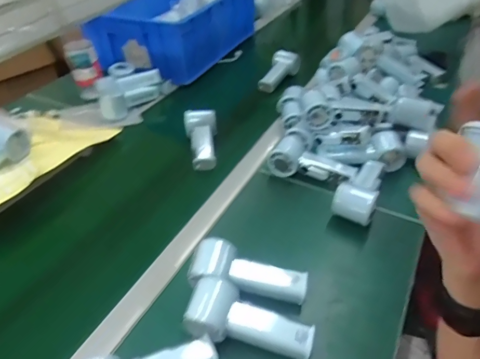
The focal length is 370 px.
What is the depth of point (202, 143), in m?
0.720
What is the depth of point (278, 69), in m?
0.956
